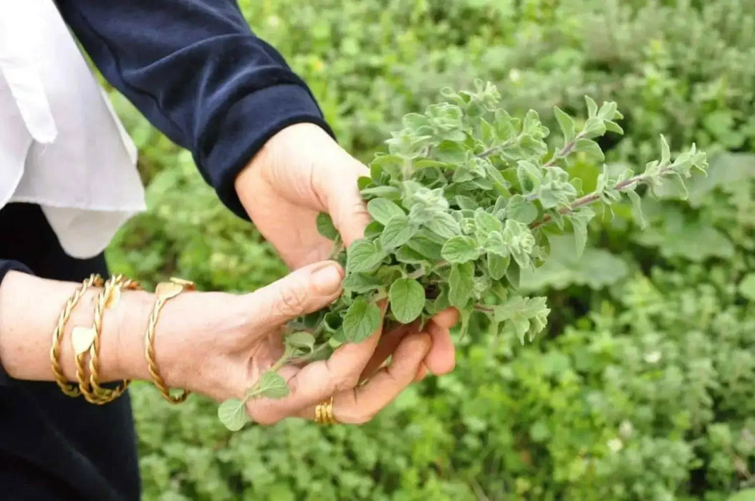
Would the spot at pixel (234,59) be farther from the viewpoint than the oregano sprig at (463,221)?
Yes
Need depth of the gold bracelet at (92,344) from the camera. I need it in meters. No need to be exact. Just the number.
0.61
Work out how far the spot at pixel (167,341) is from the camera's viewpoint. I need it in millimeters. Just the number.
616
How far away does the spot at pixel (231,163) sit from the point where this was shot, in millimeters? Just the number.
676
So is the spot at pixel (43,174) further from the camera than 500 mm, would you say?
Yes
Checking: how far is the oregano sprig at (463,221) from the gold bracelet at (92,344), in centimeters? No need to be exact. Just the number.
20
